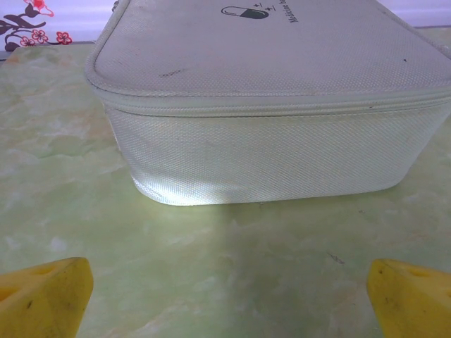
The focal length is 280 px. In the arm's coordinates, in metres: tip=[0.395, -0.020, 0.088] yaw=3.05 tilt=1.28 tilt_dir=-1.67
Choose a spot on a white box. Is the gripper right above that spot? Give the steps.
White box: at (238, 101)
Where the gripper would land: (226, 320)
Gap right in the image ~ 0.004 m
Gap up in the image ~ 0.074 m
Image right, in the arm's axes = (cos(yaw), sin(yaw)) = (cos(3.05), sin(3.05)) = (-0.996, 0.091)
Image up, in the arm's axes = (-sin(yaw), cos(yaw)) = (-0.091, -0.996)
Move = gap right * image right + gap up * image up = 0.004 * (-0.996, 0.091) + 0.074 * (-0.091, -0.996) = (-0.011, -0.073) m
Target = tip + move = (0.395, -0.020) + (-0.011, -0.073) = (0.384, -0.093) m
Distance to move = sqrt((-0.011)**2 + (-0.073)**2) = 0.074 m
Lined up (within 0.02 m)? 0.074 >= 0.02, so no
